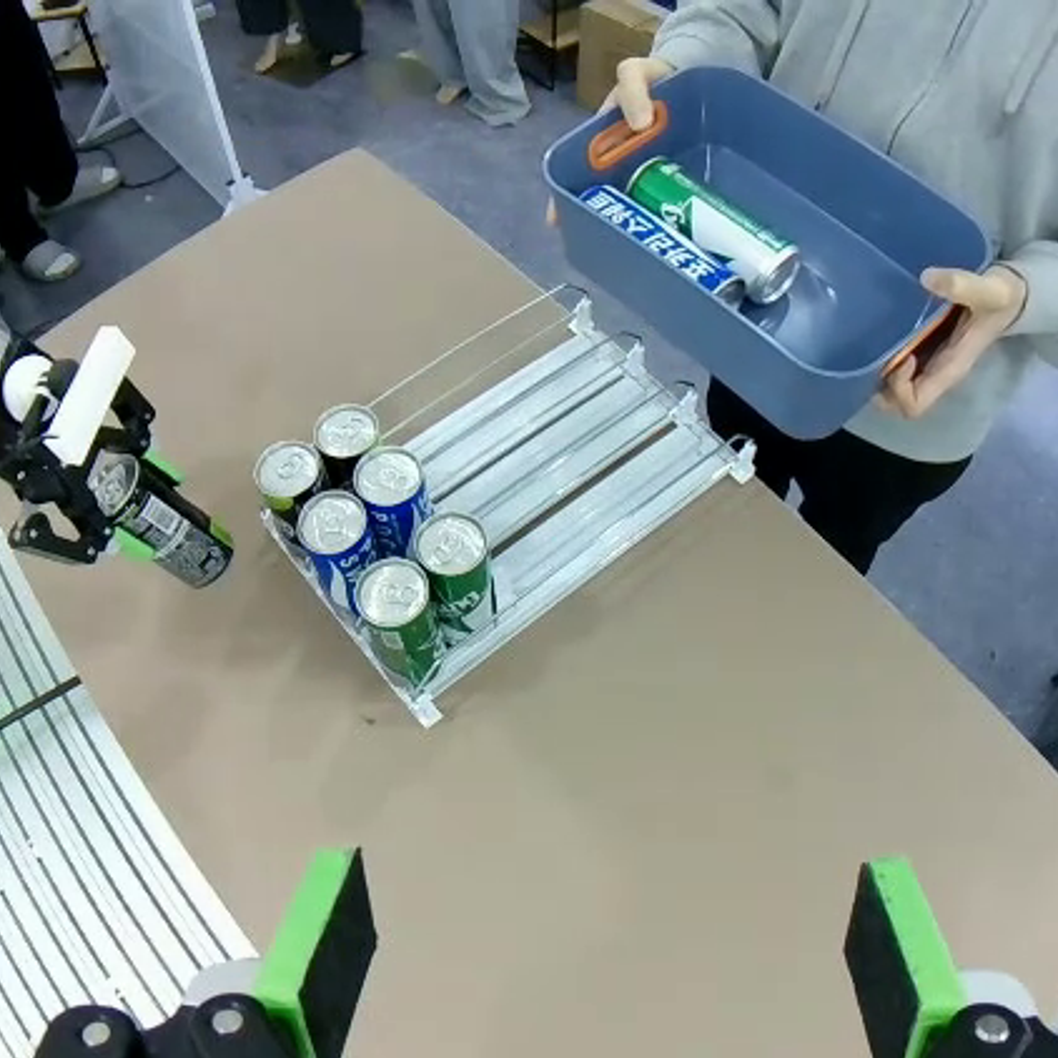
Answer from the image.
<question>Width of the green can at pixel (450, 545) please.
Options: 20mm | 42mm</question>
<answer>42mm</answer>
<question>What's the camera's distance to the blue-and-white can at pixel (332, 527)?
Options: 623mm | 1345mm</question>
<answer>623mm</answer>
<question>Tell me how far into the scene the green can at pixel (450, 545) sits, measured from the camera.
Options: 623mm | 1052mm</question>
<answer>623mm</answer>
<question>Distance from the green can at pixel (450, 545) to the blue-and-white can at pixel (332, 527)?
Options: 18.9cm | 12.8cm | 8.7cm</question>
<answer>8.7cm</answer>
